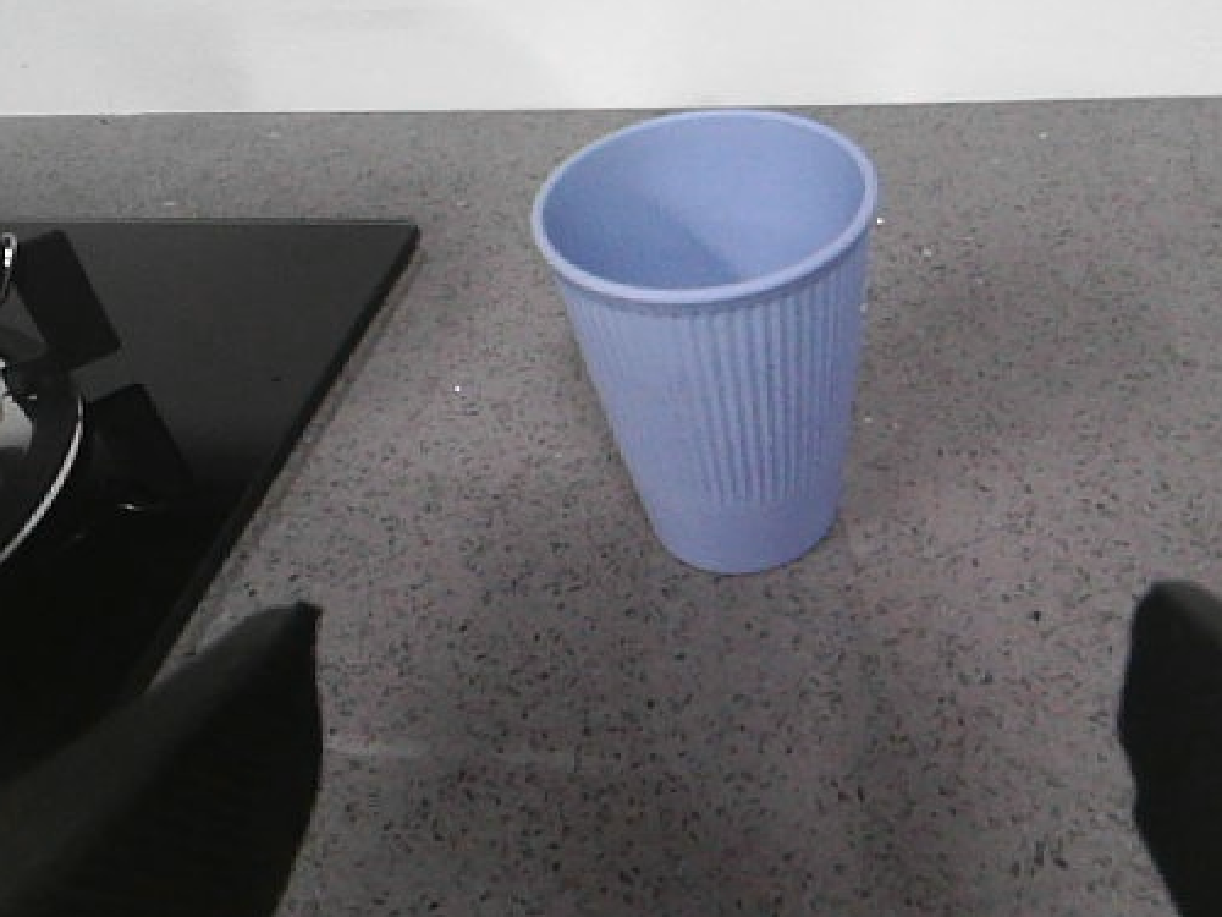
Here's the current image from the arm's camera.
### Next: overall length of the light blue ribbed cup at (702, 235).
0.12 m

